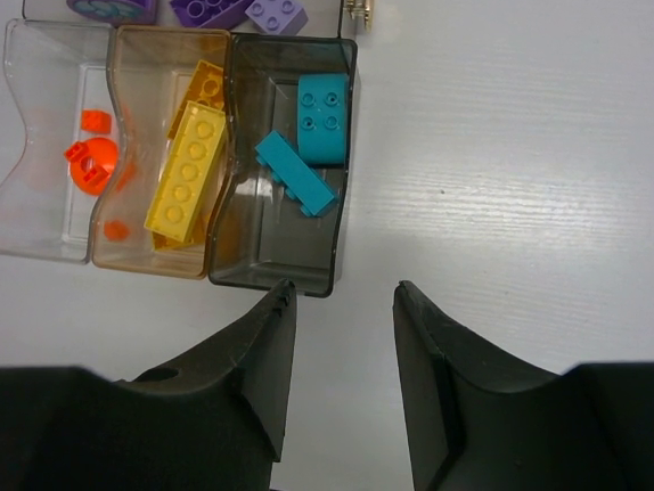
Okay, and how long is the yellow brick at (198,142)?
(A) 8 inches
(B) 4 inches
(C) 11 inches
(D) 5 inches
(B) 4 inches
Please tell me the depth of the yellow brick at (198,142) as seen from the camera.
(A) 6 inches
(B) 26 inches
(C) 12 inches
(C) 12 inches
